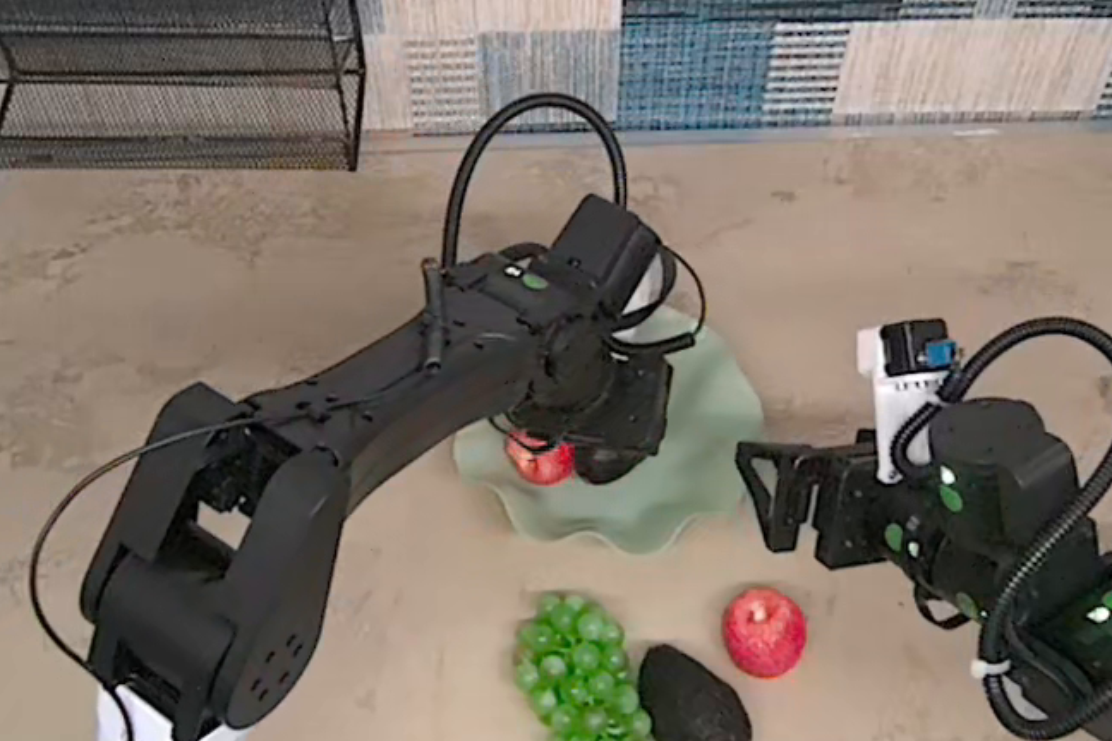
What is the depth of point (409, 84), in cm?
122.2
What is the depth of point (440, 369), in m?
0.65
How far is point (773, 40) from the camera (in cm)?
119.6
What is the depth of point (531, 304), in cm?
71.7
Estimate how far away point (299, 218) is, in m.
1.18
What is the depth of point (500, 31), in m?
1.19
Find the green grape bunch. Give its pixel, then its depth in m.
(579, 678), 0.868 m
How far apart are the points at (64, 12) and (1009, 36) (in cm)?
85.7
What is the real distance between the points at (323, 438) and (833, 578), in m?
0.51
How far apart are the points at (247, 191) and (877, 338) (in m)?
0.65
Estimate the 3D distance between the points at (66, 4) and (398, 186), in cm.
33.2
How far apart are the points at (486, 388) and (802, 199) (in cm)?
58.1
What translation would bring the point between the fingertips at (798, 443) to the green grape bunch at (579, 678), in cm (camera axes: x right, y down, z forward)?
-14.3, 15.9, 1.5
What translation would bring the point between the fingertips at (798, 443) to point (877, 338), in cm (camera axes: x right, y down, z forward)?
2.7, -7.4, -9.2
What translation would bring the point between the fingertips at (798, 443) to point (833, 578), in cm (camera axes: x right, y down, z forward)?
4.5, 11.3, 9.9
